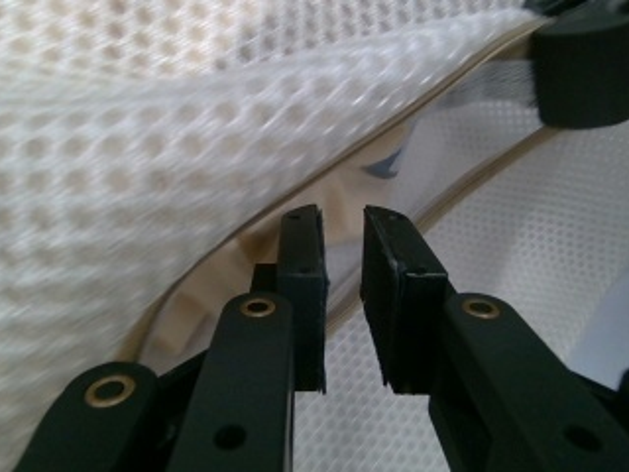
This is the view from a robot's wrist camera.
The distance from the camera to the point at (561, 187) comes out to 18 cm.
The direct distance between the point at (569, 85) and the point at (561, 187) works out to 12 cm.
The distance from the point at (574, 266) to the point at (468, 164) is 6 cm.
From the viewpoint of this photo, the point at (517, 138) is 18 cm away.
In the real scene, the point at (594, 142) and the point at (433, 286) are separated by 16 cm, point to point.
